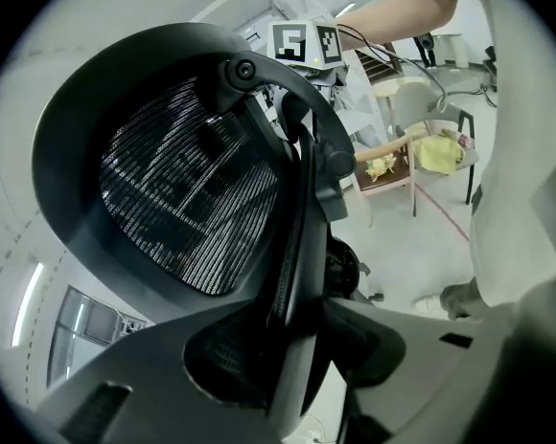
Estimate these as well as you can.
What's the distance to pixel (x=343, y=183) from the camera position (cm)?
140.4 centimeters
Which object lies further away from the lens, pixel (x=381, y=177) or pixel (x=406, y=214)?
pixel (x=406, y=214)
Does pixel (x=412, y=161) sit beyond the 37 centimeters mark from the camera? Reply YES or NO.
YES
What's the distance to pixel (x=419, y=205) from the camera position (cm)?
86.6 centimeters
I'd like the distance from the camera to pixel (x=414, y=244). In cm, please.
78.5 centimeters
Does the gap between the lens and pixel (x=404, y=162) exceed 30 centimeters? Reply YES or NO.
YES
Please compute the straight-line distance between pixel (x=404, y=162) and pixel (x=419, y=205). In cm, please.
45.6 centimeters
